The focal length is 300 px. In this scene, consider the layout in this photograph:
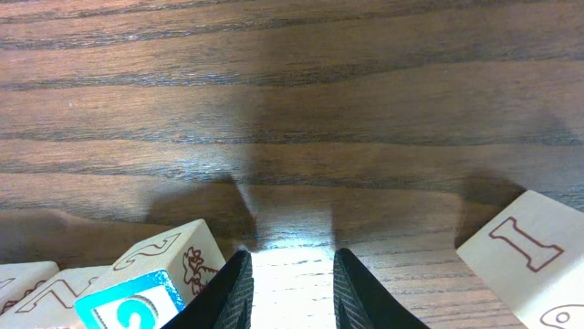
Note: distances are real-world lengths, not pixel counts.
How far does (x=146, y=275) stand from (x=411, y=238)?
0.269 ft

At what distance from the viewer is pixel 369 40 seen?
86 millimetres

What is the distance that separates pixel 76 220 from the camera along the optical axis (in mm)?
105

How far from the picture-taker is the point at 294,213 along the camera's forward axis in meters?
0.100

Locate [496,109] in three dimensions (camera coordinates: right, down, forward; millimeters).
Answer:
(63, -16, 89)

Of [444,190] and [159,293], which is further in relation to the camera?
[444,190]

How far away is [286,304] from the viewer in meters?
0.109

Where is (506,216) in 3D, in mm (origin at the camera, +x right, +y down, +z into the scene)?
(68, 16, 91)

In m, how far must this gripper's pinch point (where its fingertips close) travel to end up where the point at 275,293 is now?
0.019

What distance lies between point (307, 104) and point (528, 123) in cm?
6.8

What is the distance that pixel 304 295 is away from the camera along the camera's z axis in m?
0.108

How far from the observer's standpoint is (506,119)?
0.089 m

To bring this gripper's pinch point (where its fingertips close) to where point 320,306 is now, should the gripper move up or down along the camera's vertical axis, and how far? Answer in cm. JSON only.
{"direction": "down", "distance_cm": 1.8}

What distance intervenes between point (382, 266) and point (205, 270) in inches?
2.35

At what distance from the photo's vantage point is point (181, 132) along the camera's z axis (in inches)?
3.76

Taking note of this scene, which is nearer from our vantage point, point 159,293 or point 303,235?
point 159,293

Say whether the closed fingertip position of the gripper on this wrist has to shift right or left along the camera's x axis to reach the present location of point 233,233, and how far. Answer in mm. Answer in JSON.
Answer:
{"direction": "left", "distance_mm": 19}

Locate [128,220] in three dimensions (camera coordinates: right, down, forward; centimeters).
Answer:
(-5.7, 2.0, 10.4)

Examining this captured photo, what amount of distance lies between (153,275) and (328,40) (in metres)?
0.080

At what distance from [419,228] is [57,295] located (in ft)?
0.391

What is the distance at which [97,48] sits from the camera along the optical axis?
3.57 inches

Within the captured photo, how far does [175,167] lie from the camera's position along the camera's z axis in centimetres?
9.9

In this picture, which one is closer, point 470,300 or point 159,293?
point 159,293

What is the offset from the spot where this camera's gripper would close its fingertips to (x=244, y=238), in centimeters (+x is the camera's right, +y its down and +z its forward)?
(-1.6, -0.9, 0.9)

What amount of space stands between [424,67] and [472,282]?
76 millimetres
